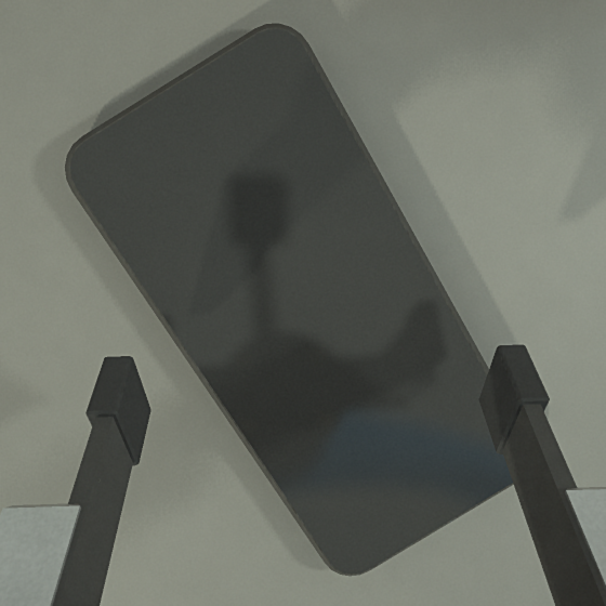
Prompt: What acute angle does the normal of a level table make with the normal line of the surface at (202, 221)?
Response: 0°

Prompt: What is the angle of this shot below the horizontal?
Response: 79°

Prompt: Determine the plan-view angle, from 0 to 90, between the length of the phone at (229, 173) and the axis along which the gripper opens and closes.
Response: 60°

